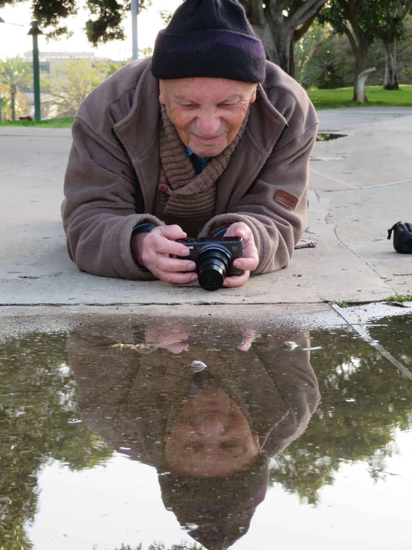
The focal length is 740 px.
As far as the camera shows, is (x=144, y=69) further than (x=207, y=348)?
Yes

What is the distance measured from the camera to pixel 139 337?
8.44ft

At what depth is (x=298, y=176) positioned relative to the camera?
11.8ft

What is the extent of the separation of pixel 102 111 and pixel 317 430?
2132mm

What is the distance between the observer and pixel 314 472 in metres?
1.57

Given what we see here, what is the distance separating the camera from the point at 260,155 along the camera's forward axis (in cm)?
348

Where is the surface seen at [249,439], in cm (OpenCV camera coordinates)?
(10, 39, 174)

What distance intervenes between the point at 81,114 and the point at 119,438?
6.98 feet

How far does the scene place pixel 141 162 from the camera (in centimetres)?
341

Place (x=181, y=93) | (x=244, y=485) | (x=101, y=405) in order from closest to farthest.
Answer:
(x=244, y=485)
(x=101, y=405)
(x=181, y=93)

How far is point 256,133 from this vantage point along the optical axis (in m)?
3.48

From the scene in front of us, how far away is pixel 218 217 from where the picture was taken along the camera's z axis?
11.0 feet

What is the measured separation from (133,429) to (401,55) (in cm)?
5260

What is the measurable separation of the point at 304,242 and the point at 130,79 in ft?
4.54

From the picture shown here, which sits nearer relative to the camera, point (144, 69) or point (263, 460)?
point (263, 460)

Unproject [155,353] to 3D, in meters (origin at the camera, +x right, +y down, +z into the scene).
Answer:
(-0.17, 0.25, 2.40)

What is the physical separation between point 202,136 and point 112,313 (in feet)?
2.82

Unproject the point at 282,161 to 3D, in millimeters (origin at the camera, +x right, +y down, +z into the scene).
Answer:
(367, -545, 3553)

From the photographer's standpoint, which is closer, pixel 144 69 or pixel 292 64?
pixel 144 69

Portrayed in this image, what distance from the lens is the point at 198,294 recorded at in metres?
3.18

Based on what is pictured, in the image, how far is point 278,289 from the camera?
325 centimetres

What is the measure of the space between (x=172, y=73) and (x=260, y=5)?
57.7ft

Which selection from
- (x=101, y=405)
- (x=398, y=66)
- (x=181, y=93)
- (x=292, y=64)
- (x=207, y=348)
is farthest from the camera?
(x=398, y=66)
